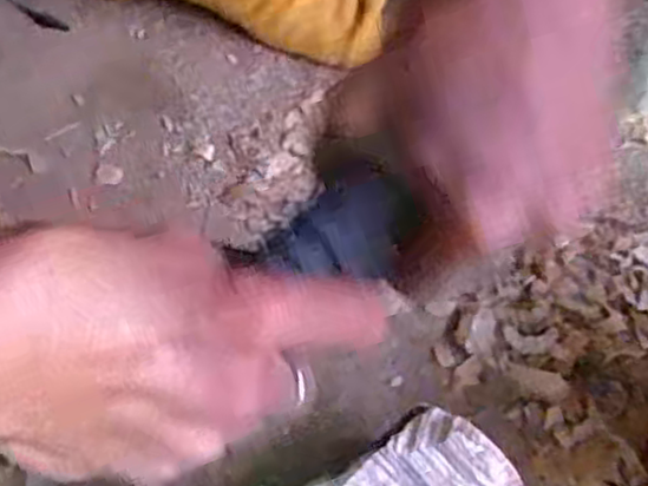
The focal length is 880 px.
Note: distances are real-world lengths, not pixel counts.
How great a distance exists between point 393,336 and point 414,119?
0.208 meters

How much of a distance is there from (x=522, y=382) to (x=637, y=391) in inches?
2.19

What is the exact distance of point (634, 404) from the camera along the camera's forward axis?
41.2 cm

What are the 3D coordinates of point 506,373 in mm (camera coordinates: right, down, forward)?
(91, 65, 430)

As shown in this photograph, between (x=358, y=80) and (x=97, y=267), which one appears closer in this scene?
(x=97, y=267)

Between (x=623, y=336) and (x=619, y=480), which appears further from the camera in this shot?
(x=623, y=336)

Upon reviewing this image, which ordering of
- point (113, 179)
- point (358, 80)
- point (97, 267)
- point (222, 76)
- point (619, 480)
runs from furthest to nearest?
point (222, 76), point (113, 179), point (619, 480), point (358, 80), point (97, 267)

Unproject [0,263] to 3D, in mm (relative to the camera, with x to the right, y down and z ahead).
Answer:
(-81, 6, 223)

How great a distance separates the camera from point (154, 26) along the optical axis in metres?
0.563

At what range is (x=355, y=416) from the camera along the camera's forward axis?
1.398ft

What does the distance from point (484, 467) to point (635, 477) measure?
3.67 inches

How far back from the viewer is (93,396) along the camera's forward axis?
0.230 meters

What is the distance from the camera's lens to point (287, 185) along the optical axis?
498 mm

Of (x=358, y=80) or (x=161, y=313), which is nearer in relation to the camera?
(x=161, y=313)

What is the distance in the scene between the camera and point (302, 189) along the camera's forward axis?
1.630ft

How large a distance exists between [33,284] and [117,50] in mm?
356

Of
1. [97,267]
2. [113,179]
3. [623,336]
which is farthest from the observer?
[113,179]

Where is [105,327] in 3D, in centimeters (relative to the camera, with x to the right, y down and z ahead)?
(-5.6, 2.2, 22.6)

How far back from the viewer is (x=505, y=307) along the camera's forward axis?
1.488 ft

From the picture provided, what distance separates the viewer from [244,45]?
56.2cm

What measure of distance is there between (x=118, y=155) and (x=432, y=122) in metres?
0.298

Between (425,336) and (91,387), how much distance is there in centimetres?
24.0

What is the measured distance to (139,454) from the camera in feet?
0.810
